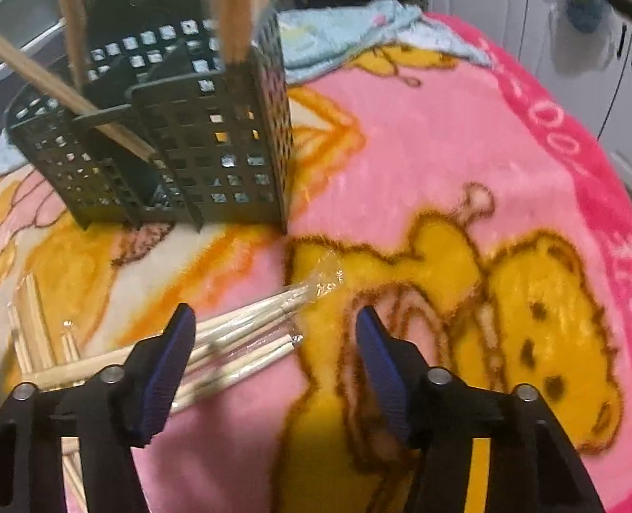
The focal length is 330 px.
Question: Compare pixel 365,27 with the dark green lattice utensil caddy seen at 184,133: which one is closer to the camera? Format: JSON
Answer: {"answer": "dark green lattice utensil caddy seen at 184,133"}

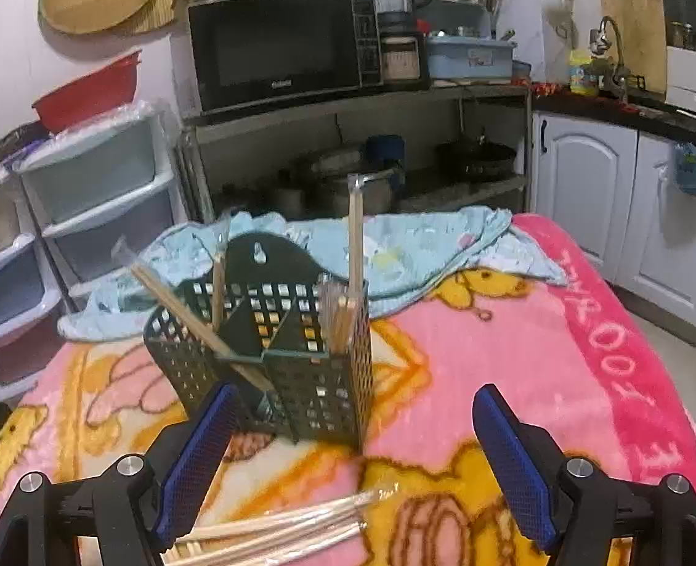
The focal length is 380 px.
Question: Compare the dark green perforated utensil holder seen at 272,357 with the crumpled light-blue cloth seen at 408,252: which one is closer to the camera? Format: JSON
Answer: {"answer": "dark green perforated utensil holder"}

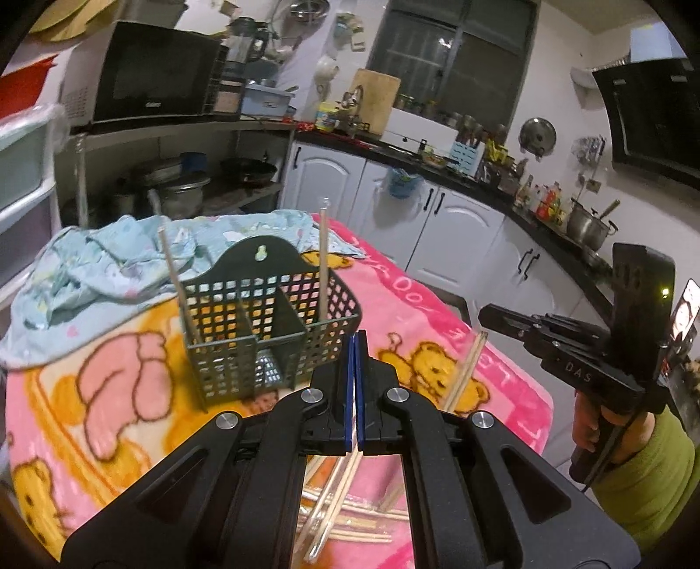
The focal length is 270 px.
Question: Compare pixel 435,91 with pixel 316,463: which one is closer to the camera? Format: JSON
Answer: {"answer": "pixel 316,463"}

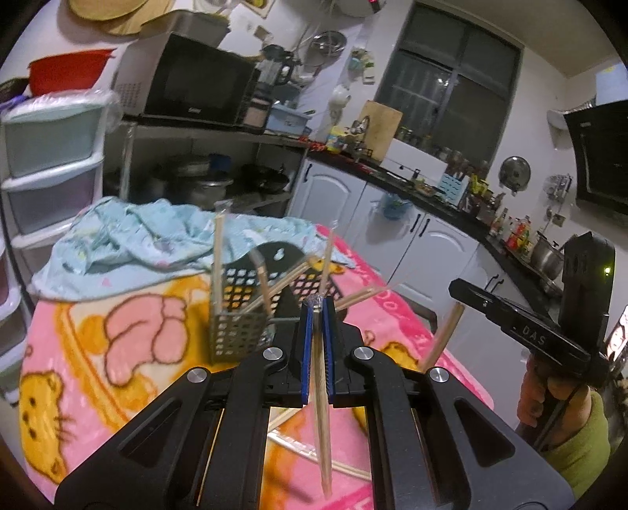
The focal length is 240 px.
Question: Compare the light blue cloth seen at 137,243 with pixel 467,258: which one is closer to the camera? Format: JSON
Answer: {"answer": "light blue cloth seen at 137,243"}

